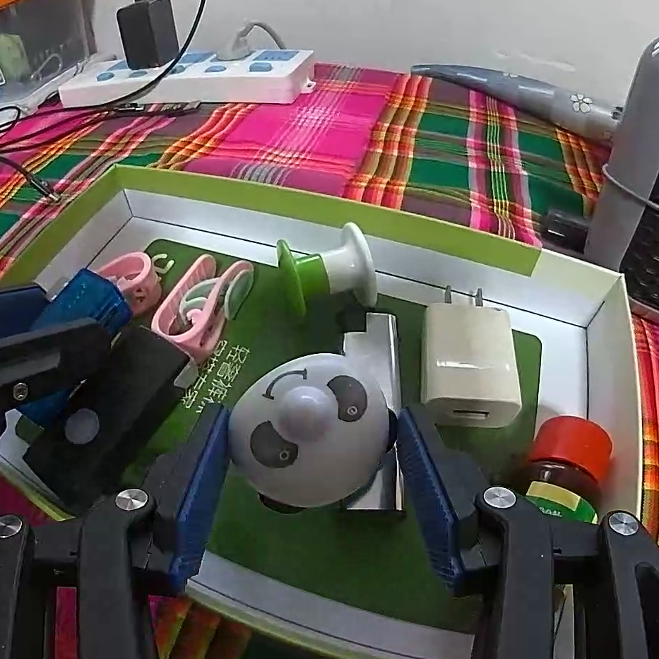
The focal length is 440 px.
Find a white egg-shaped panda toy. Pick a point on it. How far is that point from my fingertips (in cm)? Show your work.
Where the fingertips would meet: at (313, 425), depth ≈ 12.9 cm
White egg-shaped panda toy: at (311, 429), depth ≈ 10.4 cm
Forward = object depth - fingertip depth = 10.4 - 12.9 = -2.5 cm
Right of the fingertips ≈ -0.1 cm
Down from the fingertips ≈ -0.6 cm
Straight-line distance = √(forward² + right² + down²) = √((-2.5)² + (-0.1)² + (-0.6)²) = 2.6 cm
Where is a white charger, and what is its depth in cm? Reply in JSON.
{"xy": [472, 381], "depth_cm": 12.9}
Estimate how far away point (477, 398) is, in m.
0.125
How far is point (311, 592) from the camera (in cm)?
10.7
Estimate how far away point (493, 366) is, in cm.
13.1
